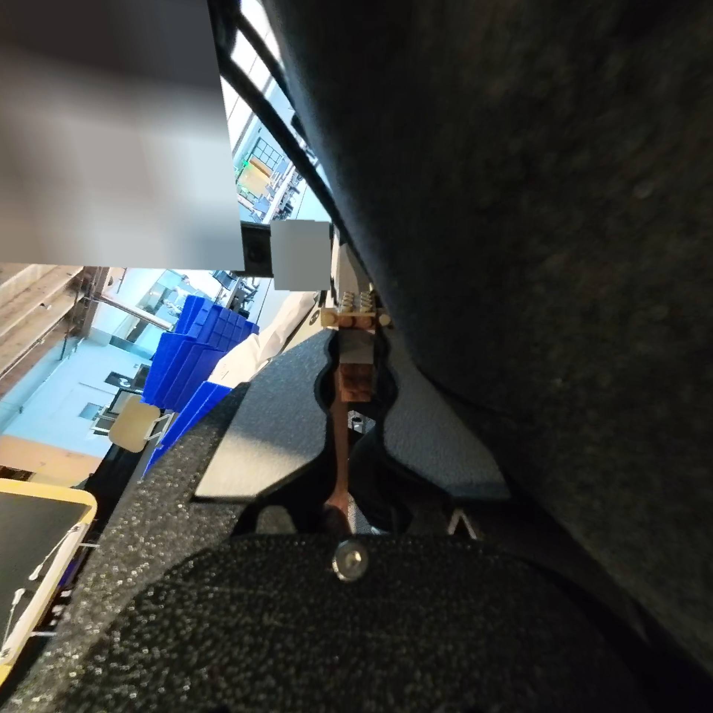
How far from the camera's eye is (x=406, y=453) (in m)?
0.071

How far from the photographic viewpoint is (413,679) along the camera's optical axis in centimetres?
3.8

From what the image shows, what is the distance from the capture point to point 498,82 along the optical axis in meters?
0.042

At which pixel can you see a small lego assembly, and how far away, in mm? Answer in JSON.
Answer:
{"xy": [357, 380], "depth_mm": 144}

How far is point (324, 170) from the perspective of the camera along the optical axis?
7.0 centimetres

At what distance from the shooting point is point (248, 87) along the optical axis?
0.154m

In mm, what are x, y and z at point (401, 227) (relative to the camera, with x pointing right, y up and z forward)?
(10, 28, 64)

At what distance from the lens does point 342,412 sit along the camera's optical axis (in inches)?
9.76

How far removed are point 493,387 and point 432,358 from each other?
18mm

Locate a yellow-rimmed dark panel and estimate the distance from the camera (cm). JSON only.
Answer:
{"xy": [38, 540], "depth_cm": 61.3}

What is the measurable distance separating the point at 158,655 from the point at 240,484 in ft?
0.091

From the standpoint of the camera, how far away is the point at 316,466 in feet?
0.227

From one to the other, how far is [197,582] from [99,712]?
0.014 m

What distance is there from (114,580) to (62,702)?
0.015 metres

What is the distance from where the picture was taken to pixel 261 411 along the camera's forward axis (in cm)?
8.3

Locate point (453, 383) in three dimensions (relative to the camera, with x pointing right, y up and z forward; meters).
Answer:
(0.026, -0.007, 0.081)

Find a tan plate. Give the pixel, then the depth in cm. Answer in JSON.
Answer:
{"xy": [331, 319], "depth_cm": 12.7}
